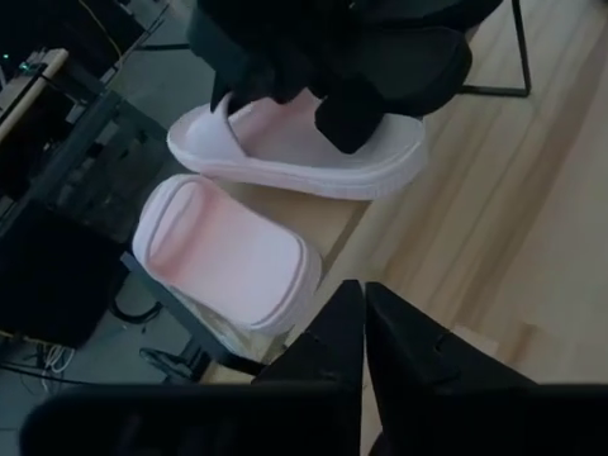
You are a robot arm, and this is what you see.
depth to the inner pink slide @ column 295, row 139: 33.6 cm
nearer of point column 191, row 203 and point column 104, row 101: point column 191, row 203
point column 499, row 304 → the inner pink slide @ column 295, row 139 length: 23.1 cm
